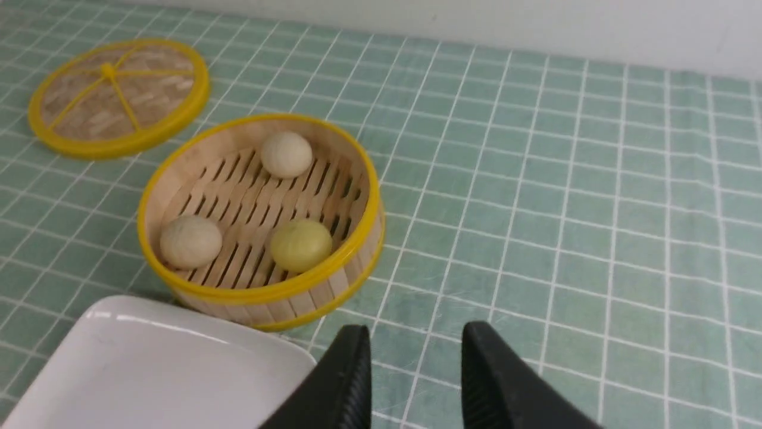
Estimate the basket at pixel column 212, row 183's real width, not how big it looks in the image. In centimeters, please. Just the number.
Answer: 21.6
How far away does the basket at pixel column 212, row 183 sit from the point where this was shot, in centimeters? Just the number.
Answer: 57.4
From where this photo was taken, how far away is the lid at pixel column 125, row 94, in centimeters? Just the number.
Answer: 67.7
